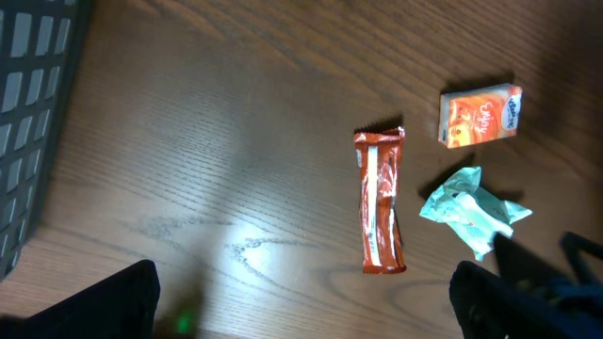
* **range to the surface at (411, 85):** 31.1 centimetres
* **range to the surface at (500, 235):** 26.9 centimetres
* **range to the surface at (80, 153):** 30.7 centimetres
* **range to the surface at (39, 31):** 21.2 centimetres
